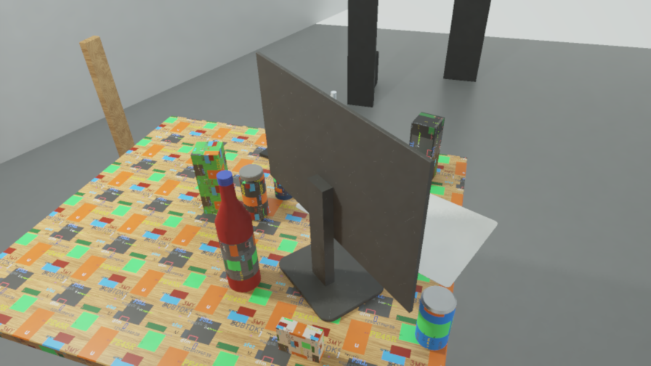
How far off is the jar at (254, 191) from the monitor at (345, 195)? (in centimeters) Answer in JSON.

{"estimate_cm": 38.4}

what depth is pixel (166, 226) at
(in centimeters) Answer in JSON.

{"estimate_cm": 119.7}

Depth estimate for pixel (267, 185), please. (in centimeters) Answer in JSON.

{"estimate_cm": 133.4}

